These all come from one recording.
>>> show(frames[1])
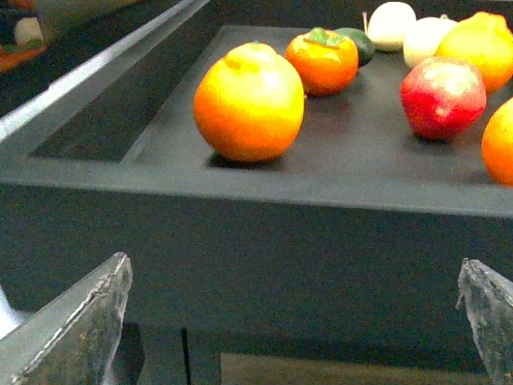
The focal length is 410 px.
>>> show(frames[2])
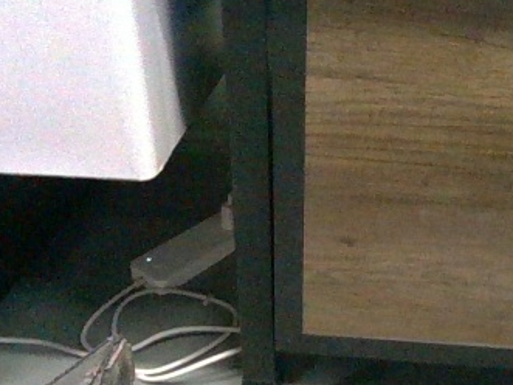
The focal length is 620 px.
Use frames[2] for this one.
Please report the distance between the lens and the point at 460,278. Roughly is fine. 23 inches
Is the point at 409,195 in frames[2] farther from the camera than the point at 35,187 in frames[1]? Yep
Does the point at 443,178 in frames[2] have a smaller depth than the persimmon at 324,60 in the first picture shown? Nope
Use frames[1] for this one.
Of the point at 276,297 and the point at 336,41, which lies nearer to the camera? The point at 276,297
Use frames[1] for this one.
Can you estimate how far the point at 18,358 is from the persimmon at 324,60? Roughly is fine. 17 inches
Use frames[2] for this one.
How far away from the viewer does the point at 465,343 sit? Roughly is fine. 25 inches
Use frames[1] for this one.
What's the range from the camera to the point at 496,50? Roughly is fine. 17 inches
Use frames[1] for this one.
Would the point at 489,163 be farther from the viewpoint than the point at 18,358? Yep
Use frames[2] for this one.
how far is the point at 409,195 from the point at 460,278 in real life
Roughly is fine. 4 inches
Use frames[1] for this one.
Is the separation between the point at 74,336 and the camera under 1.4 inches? Nope
